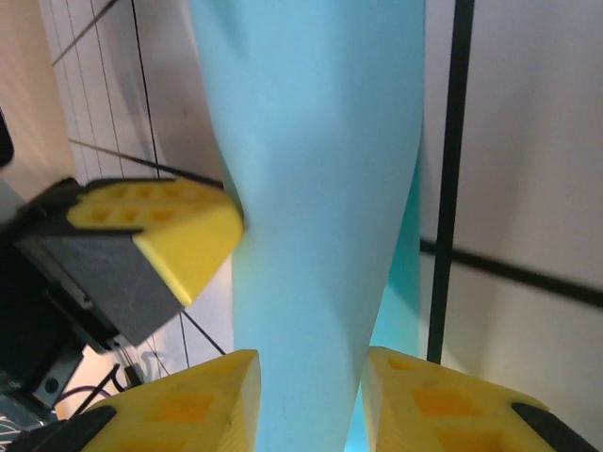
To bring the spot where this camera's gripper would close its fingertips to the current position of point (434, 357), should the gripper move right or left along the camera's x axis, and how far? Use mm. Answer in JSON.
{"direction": "right", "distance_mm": 31}

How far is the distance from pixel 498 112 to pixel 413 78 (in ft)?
0.07

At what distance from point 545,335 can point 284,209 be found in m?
0.08

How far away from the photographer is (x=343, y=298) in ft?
0.38

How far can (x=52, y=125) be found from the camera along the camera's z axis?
59.3 centimetres

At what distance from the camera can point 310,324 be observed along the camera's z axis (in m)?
0.13

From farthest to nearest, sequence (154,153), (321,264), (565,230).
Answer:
(154,153), (321,264), (565,230)

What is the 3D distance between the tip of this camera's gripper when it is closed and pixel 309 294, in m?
0.04

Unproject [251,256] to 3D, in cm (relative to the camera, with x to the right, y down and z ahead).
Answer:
(-2.1, 1.1, 15.6)

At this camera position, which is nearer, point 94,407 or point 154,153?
point 94,407

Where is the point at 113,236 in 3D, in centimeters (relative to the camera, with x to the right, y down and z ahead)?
(-6.3, 0.2, 12.4)

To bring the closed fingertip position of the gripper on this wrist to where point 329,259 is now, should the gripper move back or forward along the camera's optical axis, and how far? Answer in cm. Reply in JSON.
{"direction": "forward", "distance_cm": 2.4}

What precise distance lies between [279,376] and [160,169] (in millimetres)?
145

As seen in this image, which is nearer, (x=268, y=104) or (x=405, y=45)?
(x=405, y=45)

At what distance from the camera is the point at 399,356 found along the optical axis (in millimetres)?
82

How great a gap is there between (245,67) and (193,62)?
4.5cm

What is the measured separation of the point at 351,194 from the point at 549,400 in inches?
2.48

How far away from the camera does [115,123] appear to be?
29.8 cm

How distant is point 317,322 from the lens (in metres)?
0.13

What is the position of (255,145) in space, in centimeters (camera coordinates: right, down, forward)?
(-1.6, -3.1, 13.5)

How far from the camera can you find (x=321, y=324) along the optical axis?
12.8cm

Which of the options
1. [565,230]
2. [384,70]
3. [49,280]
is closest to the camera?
[565,230]

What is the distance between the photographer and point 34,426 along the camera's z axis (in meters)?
0.14

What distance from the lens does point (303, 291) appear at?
132mm

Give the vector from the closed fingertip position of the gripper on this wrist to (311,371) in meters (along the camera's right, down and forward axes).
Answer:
(0.002, 0.019, 0.046)

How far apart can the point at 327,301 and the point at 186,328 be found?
0.573 ft

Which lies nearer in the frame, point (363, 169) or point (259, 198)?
point (363, 169)
